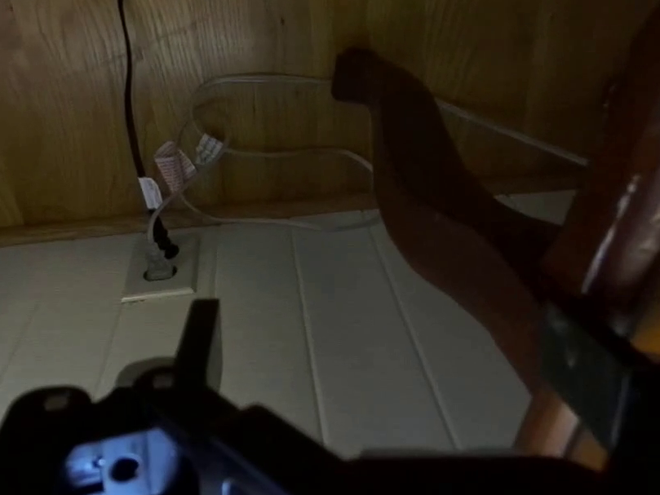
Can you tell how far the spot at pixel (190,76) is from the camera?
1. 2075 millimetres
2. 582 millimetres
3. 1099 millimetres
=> 2.
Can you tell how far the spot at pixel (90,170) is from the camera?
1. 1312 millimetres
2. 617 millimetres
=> 2.
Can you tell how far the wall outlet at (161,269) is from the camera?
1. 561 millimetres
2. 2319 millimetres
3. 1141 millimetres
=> 1.
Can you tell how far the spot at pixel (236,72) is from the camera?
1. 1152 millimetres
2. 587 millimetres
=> 2.
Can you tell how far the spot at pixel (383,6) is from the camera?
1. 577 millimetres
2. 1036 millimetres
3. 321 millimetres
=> 1.
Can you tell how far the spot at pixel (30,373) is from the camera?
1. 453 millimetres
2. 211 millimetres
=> 1.
